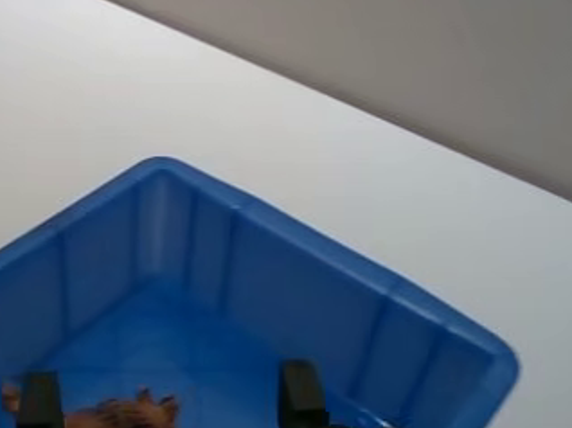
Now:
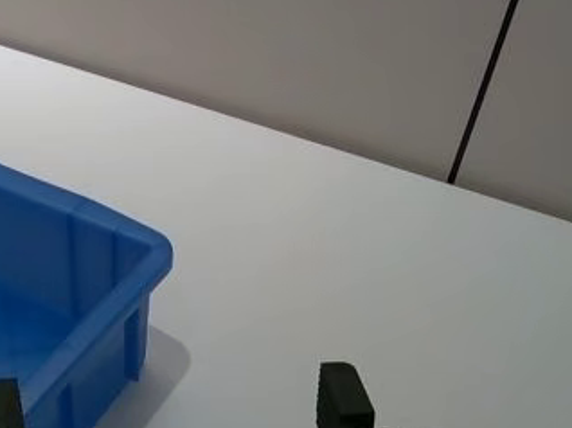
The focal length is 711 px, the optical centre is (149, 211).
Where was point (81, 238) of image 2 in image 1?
[391, 323]
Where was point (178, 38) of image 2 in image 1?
[448, 74]
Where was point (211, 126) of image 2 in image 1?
[474, 179]
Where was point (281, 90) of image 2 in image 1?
[566, 150]
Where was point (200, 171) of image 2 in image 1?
[468, 233]
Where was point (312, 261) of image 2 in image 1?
out of view
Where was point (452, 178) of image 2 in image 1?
out of view
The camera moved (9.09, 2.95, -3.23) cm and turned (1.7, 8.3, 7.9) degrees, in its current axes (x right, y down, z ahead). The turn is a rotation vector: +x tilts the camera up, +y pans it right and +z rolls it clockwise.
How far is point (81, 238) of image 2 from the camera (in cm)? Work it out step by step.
Match in image 1: (391, 323)
Lens distortion: small
With the camera's turn undone = (391, 323) rotated by (-1.7, -8.3, -7.9) degrees = (296, 314)
Parallax in x = 296 - 81 = 215 px
Pixels from centre = 296 - 149 = 147 px
Depth = (focal length · move right - pixels from centre · move ahead) / parallax = (711 · 9.09 - 147 · (-3.23)) / 215 = (6462.99 - (-474.81)) / 215 = 6937.8 / 215 = 32.3 cm
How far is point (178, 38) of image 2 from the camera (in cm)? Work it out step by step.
Match in image 1: (448, 74)
Lens distortion: small
With the camera's turn undone = (448, 74) rotated by (-1.7, -8.3, -7.9) degrees = (313, 71)
Parallax in x = 313 - 178 = 135 px
Pixels from centre = 313 - 149 = 164 px
Depth = (focal length · move right - pixels from centre · move ahead) / parallax = (711 · 9.09 - 164 · (-3.23)) / 135 = (6462.99 - (-529.72)) / 135 = 6992.71 / 135 = 51.8 cm
